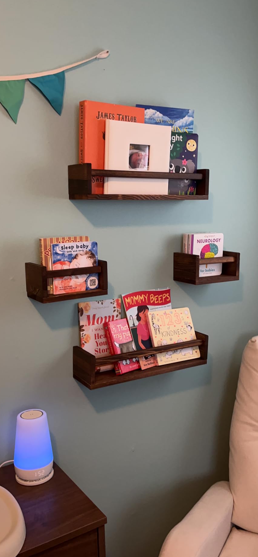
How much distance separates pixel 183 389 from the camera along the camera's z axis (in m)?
1.93

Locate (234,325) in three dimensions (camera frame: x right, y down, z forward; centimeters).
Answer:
(46, 20, 208)

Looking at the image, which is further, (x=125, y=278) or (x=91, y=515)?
(x=125, y=278)

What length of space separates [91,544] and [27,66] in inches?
53.2

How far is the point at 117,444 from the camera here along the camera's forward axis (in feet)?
5.75

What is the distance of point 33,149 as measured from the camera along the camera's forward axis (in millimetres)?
1421

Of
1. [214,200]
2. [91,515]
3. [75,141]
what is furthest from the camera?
[214,200]

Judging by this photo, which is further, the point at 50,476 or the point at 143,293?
the point at 143,293

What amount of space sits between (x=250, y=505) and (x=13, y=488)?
0.86 m

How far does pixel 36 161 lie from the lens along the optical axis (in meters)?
1.43

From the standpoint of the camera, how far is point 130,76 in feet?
5.21

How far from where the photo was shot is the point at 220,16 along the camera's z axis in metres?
1.79

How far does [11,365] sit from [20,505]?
1.30 feet

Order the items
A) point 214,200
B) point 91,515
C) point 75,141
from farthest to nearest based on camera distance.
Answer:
point 214,200 → point 75,141 → point 91,515

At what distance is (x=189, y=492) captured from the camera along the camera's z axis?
201cm

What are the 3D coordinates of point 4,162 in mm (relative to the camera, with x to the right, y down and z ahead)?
(-367, -343, 1376)

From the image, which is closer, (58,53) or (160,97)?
(58,53)

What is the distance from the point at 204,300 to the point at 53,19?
116cm

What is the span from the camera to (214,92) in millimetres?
1824

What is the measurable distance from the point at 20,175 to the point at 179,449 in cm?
127

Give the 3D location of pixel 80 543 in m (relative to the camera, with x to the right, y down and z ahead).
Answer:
(-0.13, 0.69, 1.24)

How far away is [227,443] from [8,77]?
1739 mm

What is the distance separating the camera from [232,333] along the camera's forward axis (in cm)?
207
